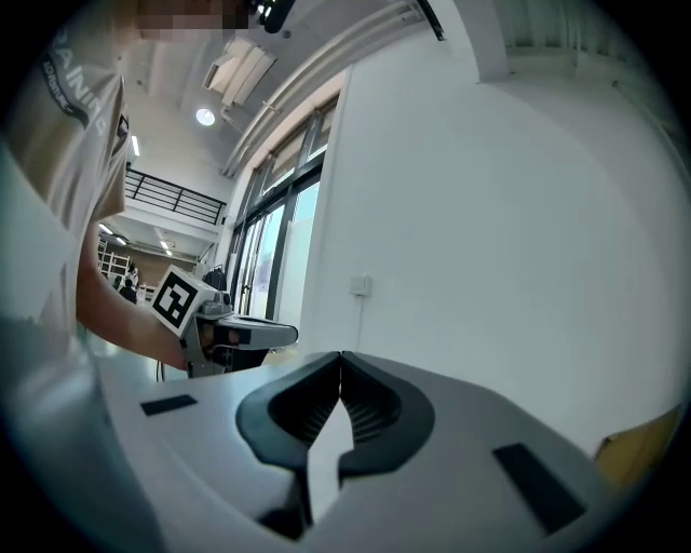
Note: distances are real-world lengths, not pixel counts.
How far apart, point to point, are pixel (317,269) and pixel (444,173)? About 74.0 centimeters.
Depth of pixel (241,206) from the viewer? About 346.8 centimeters.
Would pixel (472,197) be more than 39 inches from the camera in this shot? No.
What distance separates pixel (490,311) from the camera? About 38.5 centimeters.
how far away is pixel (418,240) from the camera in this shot About 57.3 centimeters.
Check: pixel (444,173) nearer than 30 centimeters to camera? No.
